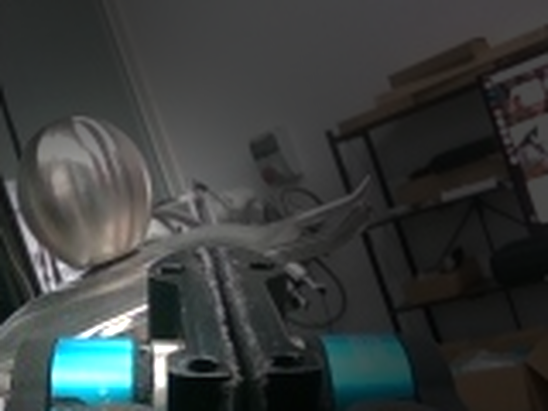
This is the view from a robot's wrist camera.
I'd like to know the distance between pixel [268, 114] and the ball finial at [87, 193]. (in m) About 3.51 m, straight-line.
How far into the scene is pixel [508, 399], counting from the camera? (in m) It's 2.44 m away.
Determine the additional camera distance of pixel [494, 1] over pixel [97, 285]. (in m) Roughly 2.93 m farther from the camera.
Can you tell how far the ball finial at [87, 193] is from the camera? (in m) About 0.17 m.
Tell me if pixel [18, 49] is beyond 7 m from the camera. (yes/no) no
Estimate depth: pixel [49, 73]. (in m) That's 3.54 m.
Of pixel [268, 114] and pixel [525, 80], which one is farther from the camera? Looks like pixel [268, 114].
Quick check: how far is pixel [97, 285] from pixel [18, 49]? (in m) Roughly 3.56 m.
